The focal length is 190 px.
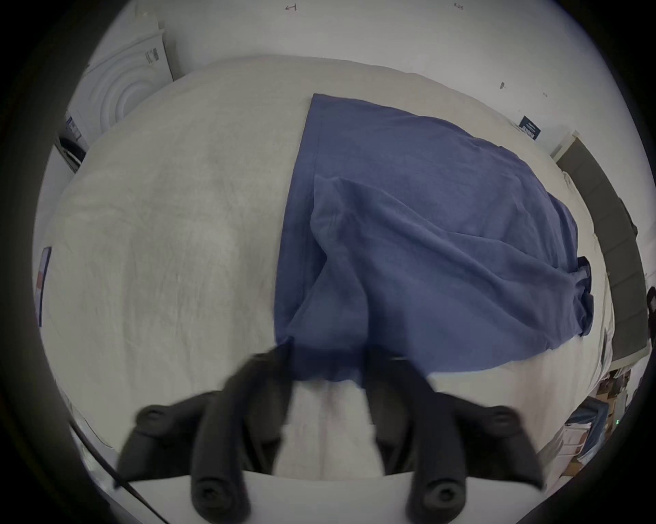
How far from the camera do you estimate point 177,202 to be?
0.145 metres

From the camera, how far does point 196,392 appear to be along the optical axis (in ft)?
0.311

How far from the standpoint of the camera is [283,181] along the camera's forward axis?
161 mm

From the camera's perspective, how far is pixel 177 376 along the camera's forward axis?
0.096m

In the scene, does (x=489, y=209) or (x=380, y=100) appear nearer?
(x=489, y=209)

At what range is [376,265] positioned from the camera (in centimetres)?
13.5

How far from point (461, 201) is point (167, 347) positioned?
31.2cm

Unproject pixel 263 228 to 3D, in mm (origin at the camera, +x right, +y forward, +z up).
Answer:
(-50, 143, 27)

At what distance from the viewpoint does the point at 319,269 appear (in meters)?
0.134

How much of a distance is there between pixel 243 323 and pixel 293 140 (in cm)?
19.0

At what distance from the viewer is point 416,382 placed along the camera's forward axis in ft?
0.214

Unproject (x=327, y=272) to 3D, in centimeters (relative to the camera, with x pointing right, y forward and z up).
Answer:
(-0.1, 12.8, -0.7)

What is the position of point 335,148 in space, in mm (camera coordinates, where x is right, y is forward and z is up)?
(7, 186, 124)

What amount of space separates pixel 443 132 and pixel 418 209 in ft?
0.716

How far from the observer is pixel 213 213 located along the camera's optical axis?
0.471ft

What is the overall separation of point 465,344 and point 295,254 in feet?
0.505

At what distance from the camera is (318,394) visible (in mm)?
106

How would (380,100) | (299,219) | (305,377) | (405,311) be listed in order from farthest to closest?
(380,100) → (299,219) → (405,311) → (305,377)

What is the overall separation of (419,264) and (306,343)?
0.101 meters

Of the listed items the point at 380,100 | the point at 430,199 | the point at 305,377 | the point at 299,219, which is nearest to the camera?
the point at 305,377

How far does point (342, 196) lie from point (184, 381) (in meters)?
0.187

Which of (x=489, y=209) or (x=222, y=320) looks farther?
(x=489, y=209)

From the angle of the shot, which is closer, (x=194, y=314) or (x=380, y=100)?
(x=194, y=314)
